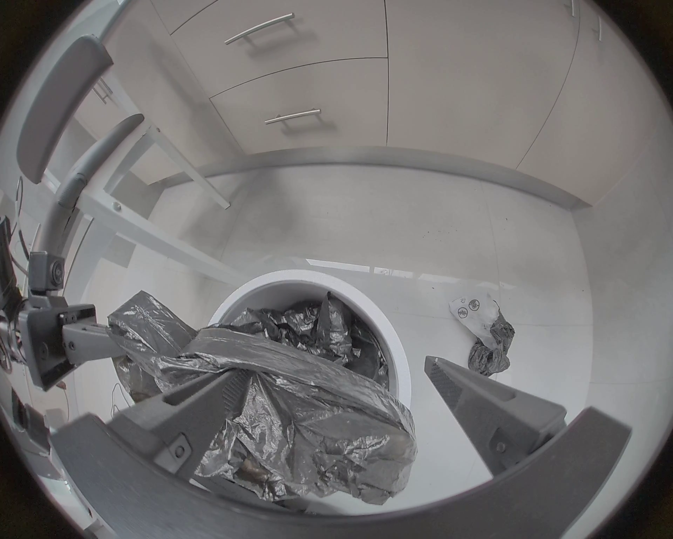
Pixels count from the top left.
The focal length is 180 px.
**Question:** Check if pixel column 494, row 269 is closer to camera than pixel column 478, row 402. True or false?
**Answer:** false

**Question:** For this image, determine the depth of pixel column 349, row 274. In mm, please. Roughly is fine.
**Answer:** 437 mm

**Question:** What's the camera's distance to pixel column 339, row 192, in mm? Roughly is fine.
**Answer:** 527 mm

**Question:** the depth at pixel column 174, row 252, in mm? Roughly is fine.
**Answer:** 231 mm

